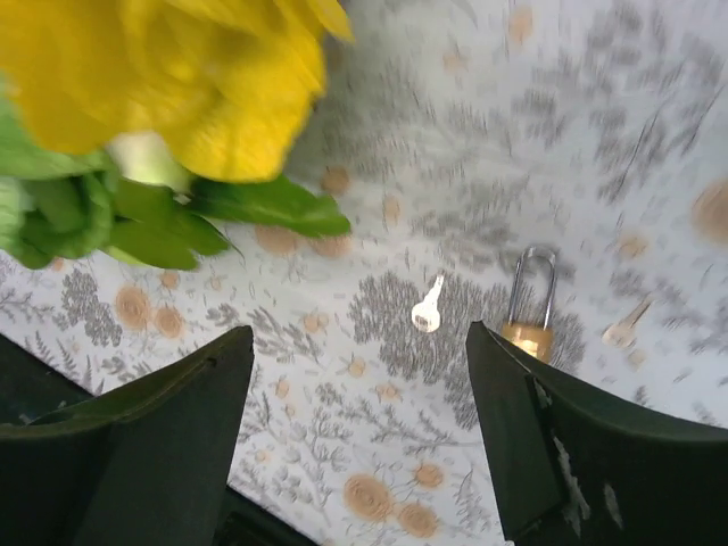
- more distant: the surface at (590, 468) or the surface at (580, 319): The surface at (580, 319)
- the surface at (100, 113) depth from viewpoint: 185mm
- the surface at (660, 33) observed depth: 234mm
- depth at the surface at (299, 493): 366mm
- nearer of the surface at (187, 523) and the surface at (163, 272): The surface at (187, 523)
